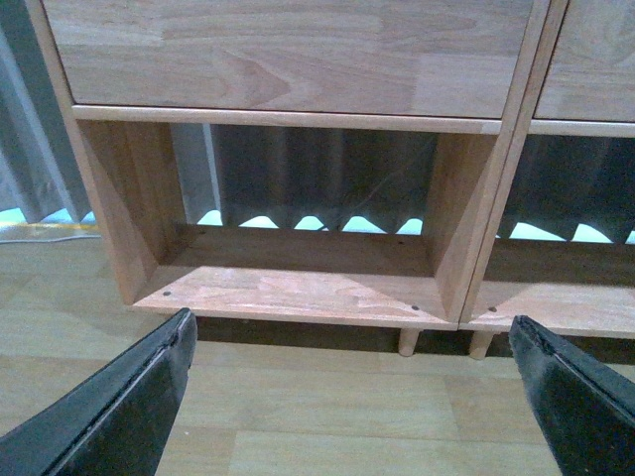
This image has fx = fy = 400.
Measured from the camera, is the pale plank floor seen at (299,417) farther than the point at (352,192)? Answer yes or no.
Answer:
no
Measured from the camera, is the point at (381,401) farther than the point at (497,119)? Answer yes or no.
Answer:
yes
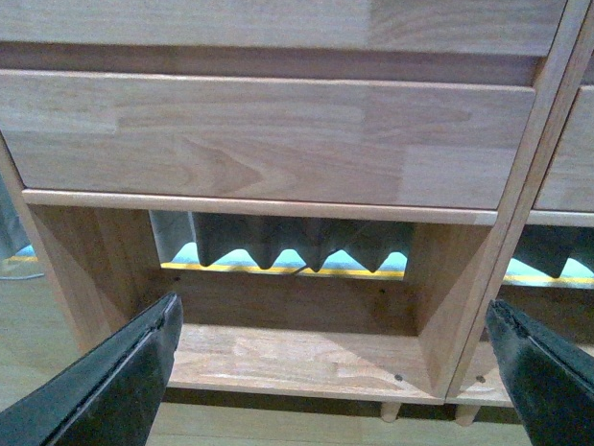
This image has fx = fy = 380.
Measured from the camera, is the point at (213,65) farther than the pale wooden floor seen at (281,436)? Answer yes or no.
Answer:
no
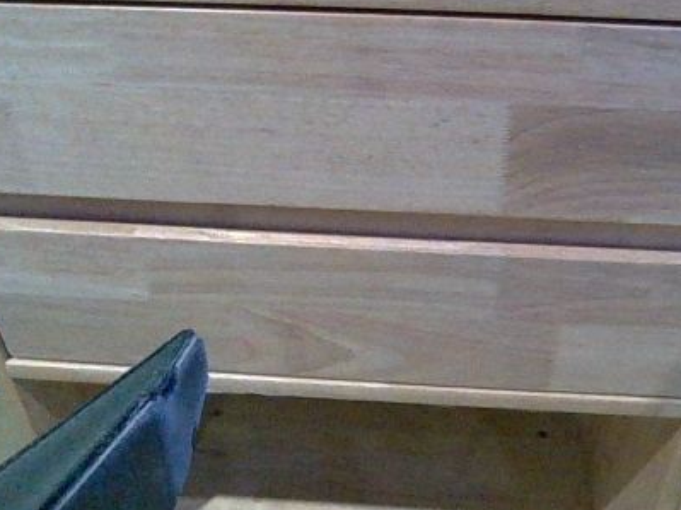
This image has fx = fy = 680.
Measured from the camera, is the point at (127,101) farther than the point at (267,381)? Answer yes or no.
Answer:
no
